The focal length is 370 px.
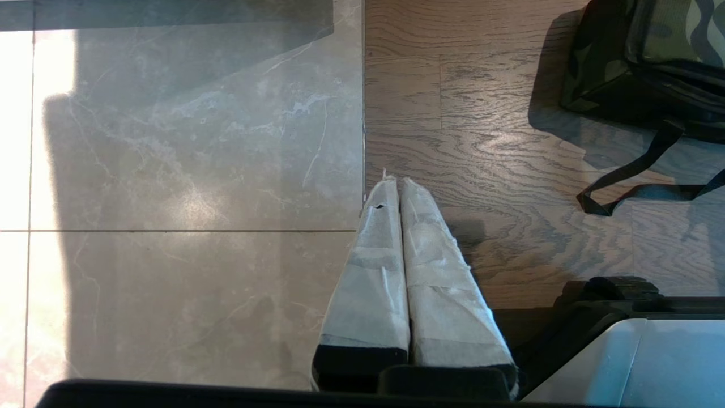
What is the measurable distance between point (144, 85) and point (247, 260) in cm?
36.2

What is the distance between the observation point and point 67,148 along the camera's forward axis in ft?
2.131

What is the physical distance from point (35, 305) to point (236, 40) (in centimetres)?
60.3

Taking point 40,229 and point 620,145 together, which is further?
point 40,229

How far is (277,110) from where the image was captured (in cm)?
62.7

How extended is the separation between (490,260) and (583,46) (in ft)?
1.161

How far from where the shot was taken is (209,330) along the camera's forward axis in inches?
24.30

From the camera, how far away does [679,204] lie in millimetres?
588

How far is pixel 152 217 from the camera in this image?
631 millimetres

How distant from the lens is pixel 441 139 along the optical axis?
0.612 metres

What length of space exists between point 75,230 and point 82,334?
185mm

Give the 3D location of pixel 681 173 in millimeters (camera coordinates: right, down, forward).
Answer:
(507, -58, 589)

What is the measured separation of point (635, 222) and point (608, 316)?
323mm

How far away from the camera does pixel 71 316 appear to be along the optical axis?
649 mm

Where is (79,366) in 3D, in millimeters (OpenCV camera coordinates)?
(-515, 281, 647)

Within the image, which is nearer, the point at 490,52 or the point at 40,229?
the point at 490,52

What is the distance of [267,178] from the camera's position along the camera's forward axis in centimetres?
62.2

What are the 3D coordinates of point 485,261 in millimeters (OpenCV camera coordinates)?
(195, 86, 605)

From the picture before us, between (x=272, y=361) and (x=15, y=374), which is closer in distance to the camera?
(x=272, y=361)

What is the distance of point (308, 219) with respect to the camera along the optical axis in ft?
2.020
